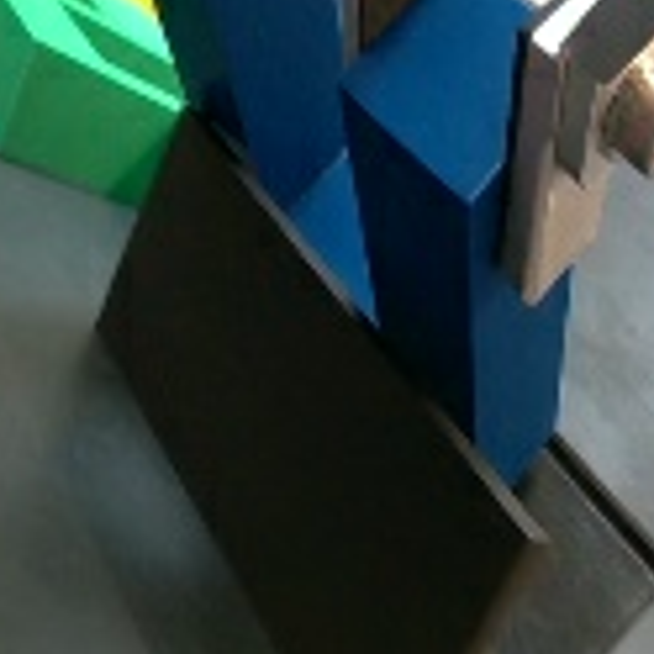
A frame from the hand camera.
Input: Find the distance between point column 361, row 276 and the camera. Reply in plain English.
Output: Relative to the camera, point column 361, row 276 sits at a depth of 0.202 m.
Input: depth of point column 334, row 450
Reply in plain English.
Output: The range from the camera to point column 334, row 450 is 0.159 m.
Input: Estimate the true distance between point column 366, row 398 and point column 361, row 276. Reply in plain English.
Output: The 3D distance between point column 366, row 398 and point column 361, row 276 comes to 0.050 m.
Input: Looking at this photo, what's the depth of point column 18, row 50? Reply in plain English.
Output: Point column 18, row 50 has a depth from the camera of 0.253 m.
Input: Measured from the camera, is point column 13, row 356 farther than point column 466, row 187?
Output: yes
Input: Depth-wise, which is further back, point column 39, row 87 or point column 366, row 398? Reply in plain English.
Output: Of point column 39, row 87 and point column 366, row 398, the camera is farther from point column 39, row 87.
